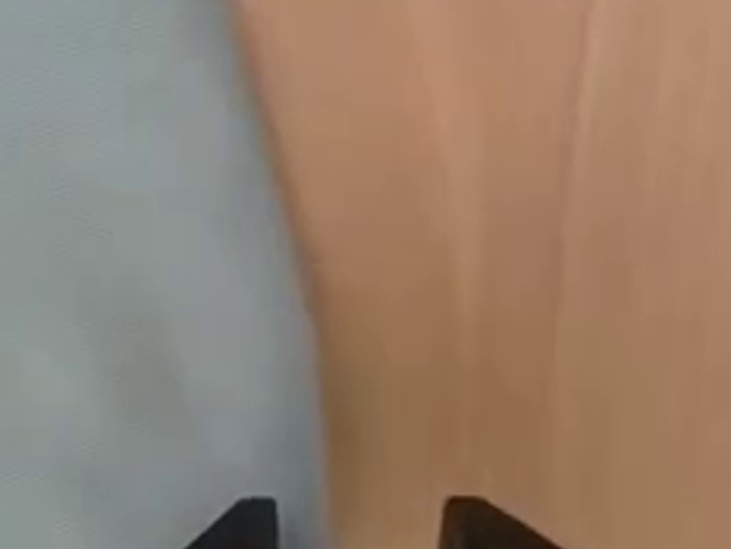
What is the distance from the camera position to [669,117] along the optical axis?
12.9cm

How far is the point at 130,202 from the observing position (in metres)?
0.124

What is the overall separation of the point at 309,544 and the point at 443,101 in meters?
0.057

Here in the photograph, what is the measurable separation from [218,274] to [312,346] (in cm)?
1.5

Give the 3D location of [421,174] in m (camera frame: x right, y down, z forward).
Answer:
(0.007, -0.012, 0.130)

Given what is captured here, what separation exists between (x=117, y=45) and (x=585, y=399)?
0.073m

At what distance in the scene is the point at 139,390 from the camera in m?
0.124

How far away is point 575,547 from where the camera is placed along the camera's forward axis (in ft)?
0.431

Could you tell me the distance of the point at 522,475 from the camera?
131mm

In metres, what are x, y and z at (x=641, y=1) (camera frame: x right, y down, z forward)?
(0.032, -0.032, 0.128)

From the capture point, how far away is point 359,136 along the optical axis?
129 mm

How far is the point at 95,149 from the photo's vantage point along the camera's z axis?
0.124m

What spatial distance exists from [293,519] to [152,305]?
3.2cm

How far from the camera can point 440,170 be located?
13.0 cm

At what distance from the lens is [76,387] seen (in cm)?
12.3

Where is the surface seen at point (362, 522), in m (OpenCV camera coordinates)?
(-0.001, 0.033, 0.131)

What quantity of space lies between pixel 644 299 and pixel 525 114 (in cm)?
2.7
